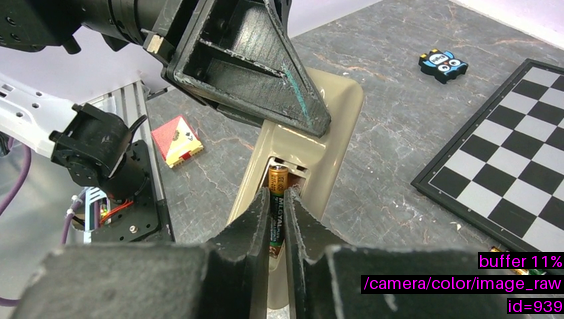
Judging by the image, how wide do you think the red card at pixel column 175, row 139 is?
6.6 cm or so.
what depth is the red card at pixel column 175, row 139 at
Roughly 49.3 cm from the viewpoint.
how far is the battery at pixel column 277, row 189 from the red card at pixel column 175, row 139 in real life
It's about 39.6 cm.
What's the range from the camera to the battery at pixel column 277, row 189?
Close to 14.3 cm.
